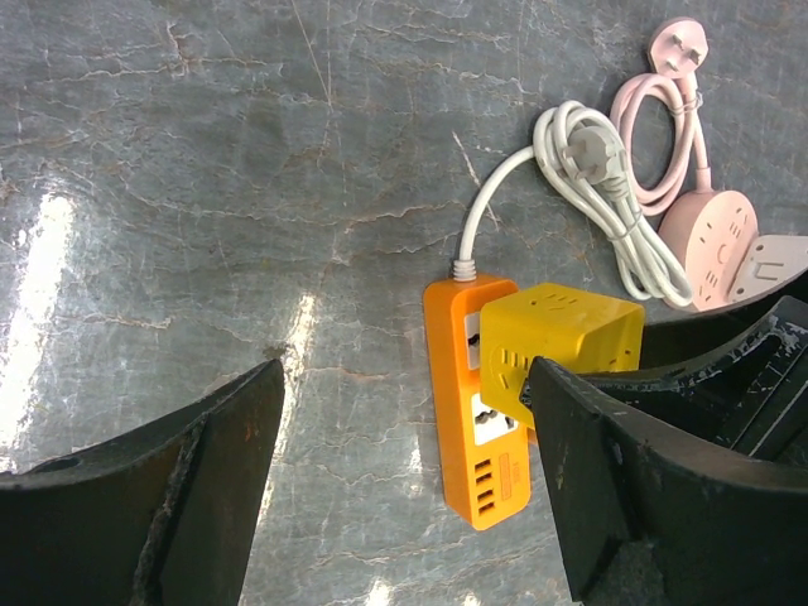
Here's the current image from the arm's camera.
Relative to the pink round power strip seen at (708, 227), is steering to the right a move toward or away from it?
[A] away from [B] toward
[B] toward
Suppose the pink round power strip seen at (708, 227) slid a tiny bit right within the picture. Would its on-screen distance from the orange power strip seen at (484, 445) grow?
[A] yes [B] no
[A] yes
